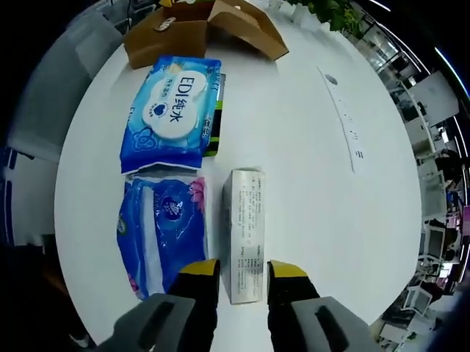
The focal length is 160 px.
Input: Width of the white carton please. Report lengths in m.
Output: 0.03 m
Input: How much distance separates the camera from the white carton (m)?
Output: 0.12 m
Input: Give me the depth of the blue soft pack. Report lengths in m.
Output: 0.11 m
